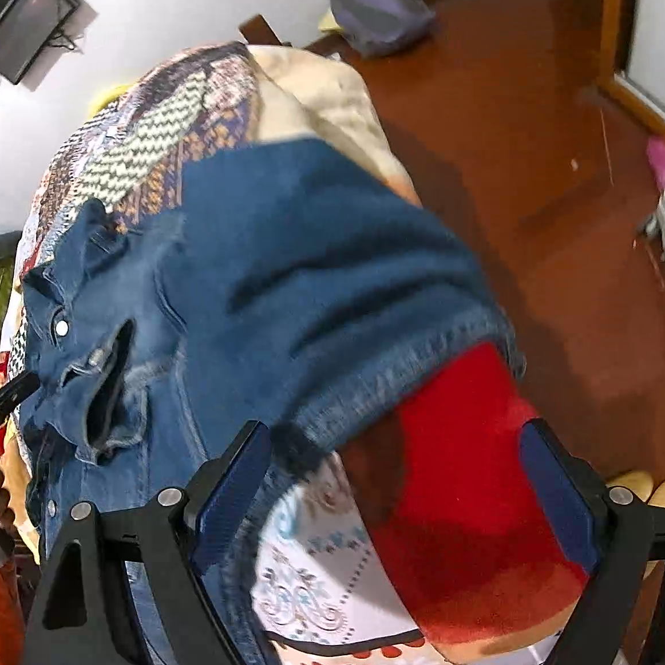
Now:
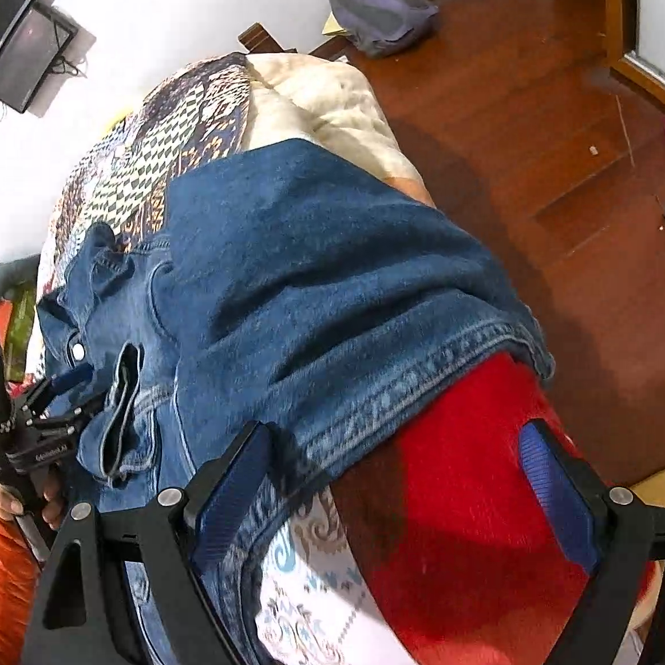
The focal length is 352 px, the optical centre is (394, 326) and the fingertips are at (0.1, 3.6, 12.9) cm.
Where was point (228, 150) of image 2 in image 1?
[235, 139]
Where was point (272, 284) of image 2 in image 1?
[289, 268]
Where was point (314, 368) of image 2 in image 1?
[327, 344]
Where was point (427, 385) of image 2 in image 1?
[426, 365]
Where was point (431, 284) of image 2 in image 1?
[428, 276]
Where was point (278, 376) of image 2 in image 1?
[293, 350]
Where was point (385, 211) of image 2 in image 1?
[389, 209]
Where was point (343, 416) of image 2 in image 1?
[352, 389]
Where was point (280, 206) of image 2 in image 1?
[298, 197]
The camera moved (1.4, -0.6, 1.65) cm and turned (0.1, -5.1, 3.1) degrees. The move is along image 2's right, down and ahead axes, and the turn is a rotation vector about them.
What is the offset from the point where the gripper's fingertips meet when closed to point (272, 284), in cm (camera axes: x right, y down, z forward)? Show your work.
Same point in image 1: (289, 268)
Lens distortion: small
Corrected for the turn = (289, 268) rotated by (-0.1, 5.1, -3.1) degrees = (319, 275)
Shift in x = 319 - 272 = 47 px
Pixels from centre = 319 - 394 = -75 px
Depth = (focal length · move right - pixels from centre · move ahead) / shift = (352 · 1.4 - (-75) · 1.65) / 47 = (492.8 - (-123.75)) / 47 = 616.55 / 47 = 13.1 cm
Right of the camera ≈ -4.7 cm
Down from the camera ≈ -1.6 cm
Offset = (right, down, depth) - fingertips = (-4.7, -1.6, 13.1) - (0.1, 3.6, 12.9) = (-4.8, -5.2, 0.2) cm
Between the fingers? no
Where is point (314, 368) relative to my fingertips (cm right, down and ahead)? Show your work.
Same point in image 1: (327, 344)
Lens distortion: small
Corrected for the turn = (327, 344) rotated by (-0.1, 5.1, -3.1) degrees = (360, 347)
Shift in x = 360 - 314 = 46 px
Pixels from centre = 360 - 394 = -34 px
Depth = (focal length · move right - pixels from centre · move ahead) / shift = (352 · 1.4 - (-34) · 1.65) / 46 = (492.8 - (-56.1)) / 46 = 548.9 / 46 = 11.9 cm
Right of the camera = (x - centre x) · depth / focal length = (314 - 394) · 11.9 / 352 = -2.7 cm
Down from the camera = (y - centre y) · depth / focal length = (368 - 326) · 11.9 / 352 = 1.4 cm
Offset = (right, down, depth) - fingertips = (-2.7, 1.4, 11.9) - (0.1, 3.6, 12.9) = (-2.8, -2.2, -1.0) cm
Between the fingers? no
